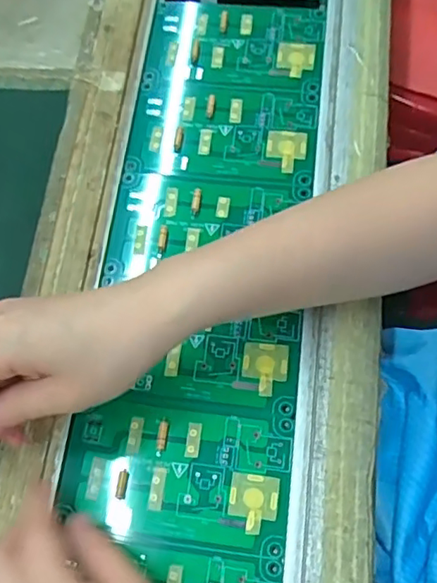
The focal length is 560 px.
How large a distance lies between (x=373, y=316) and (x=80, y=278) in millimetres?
192

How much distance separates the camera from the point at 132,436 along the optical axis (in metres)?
0.338

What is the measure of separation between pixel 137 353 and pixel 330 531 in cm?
14.9

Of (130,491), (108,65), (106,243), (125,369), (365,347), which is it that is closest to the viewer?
(125,369)

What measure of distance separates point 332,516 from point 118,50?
1.236ft

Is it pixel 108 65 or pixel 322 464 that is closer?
pixel 322 464

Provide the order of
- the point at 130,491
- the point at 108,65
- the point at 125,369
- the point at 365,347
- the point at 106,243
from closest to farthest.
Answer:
1. the point at 125,369
2. the point at 130,491
3. the point at 365,347
4. the point at 106,243
5. the point at 108,65

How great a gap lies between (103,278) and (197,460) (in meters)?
0.141

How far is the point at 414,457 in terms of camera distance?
0.450 meters

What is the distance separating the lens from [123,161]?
0.427 metres

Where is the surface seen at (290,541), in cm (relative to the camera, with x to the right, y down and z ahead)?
(4.1, 14.4, 31.0)

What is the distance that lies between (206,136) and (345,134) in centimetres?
9.9

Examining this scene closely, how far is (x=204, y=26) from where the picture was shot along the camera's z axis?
48.1 centimetres

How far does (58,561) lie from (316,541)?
0.478 feet

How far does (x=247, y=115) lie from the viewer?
45.1 cm

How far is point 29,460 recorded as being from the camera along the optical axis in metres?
0.321

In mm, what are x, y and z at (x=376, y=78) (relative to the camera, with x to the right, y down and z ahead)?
(112, -149, 446)

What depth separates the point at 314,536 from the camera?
30.4 centimetres

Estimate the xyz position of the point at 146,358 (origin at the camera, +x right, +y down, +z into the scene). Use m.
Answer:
(-0.037, 0.035, 0.283)

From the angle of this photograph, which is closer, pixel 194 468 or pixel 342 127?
pixel 194 468

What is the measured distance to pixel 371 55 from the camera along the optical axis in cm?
45.7

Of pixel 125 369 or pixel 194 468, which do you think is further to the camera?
pixel 194 468

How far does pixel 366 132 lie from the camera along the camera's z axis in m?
0.428
